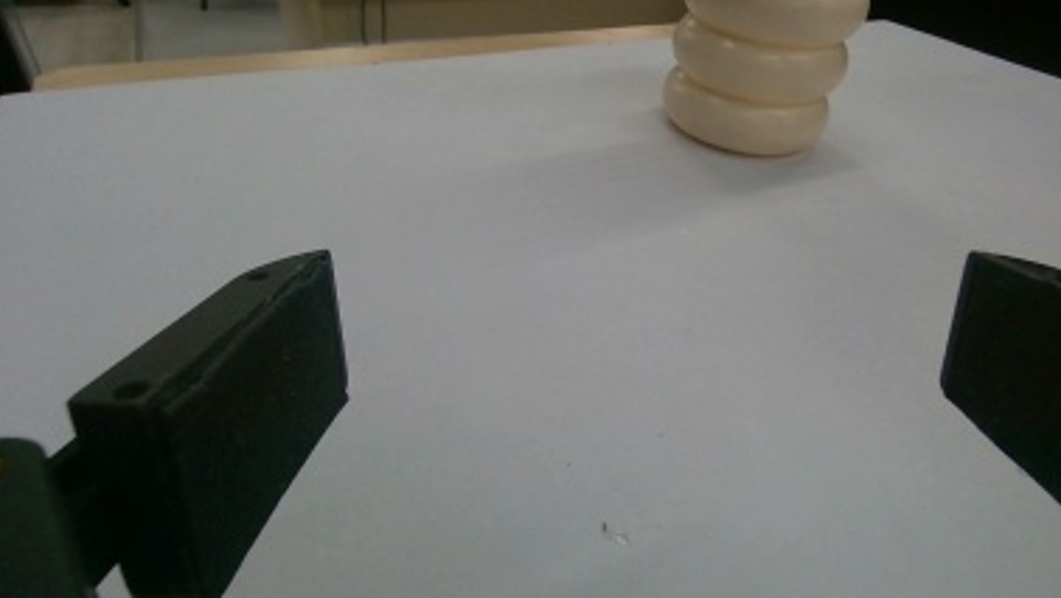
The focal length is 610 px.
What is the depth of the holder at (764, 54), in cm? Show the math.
Physical span ≈ 9.9 cm
Edges: (674, 36), (845, 68)
Apparent span = √((845 − 674)² + (68 − 36)²) = 174 px
Distance = focal length × physical span ÷ apparent span = 610 × 9.9 ÷ 174 = 34.7 cm
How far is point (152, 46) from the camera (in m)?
2.25
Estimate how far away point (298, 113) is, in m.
0.35
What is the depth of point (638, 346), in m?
0.23
